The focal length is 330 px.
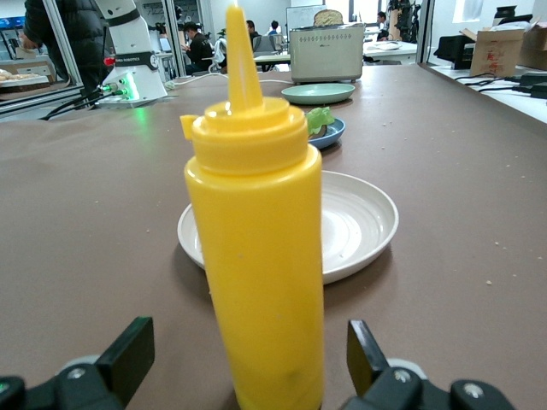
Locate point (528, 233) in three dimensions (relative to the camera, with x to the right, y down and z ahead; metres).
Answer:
(0.227, 0.024, 0.294)

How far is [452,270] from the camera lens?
10.14 inches

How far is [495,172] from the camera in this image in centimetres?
41.4

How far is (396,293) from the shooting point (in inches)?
9.40

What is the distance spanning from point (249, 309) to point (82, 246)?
275mm

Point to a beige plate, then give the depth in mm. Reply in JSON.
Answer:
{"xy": [359, 222], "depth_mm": 314}

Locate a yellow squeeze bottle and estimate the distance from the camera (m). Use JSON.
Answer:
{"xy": [256, 256], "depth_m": 0.108}

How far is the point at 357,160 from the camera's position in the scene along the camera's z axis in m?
0.485

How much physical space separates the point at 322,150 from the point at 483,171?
226mm

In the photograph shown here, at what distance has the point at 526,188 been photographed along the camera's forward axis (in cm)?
37.1

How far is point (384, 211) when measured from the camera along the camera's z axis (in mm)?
308

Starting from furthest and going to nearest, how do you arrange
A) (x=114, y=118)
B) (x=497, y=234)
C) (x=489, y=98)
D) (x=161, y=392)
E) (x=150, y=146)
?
(x=114, y=118) > (x=489, y=98) > (x=150, y=146) > (x=497, y=234) > (x=161, y=392)

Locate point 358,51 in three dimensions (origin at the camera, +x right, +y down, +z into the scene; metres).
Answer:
(0.279, -0.522, 1.109)

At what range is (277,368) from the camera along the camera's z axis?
0.446ft

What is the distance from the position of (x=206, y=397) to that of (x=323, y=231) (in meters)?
0.174

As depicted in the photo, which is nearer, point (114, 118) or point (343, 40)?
point (114, 118)

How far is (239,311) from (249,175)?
0.181 ft

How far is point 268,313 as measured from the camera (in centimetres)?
12.1

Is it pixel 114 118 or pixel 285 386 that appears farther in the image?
pixel 114 118
